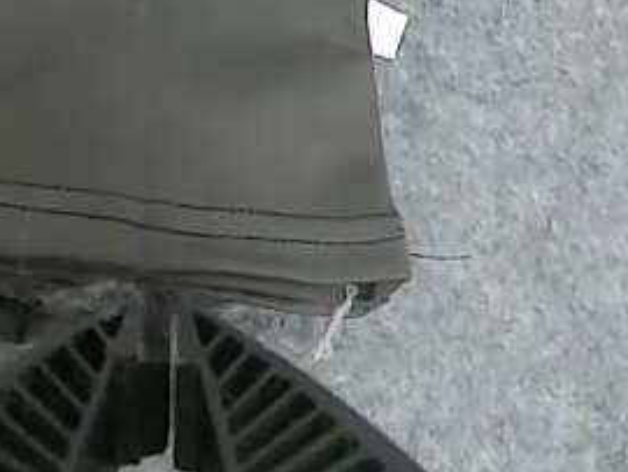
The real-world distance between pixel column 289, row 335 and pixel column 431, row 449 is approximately 53 mm.
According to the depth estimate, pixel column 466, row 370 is 311 mm from the camera.
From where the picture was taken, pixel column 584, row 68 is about 378 mm away.
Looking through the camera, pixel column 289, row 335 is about 278 mm away.
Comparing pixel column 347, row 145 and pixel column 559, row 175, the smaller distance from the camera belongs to pixel column 347, row 145.
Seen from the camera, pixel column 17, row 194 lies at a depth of 217 mm.
